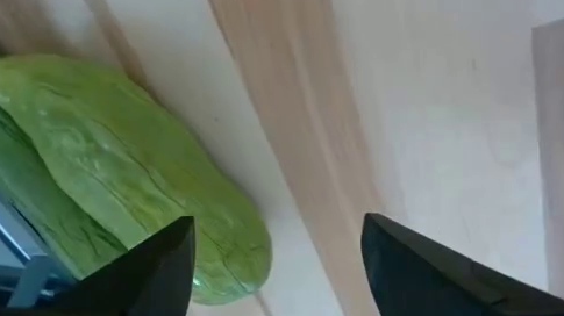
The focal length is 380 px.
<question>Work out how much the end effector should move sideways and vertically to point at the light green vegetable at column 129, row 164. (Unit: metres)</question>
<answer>left 0.050 and up 0.012</answer>
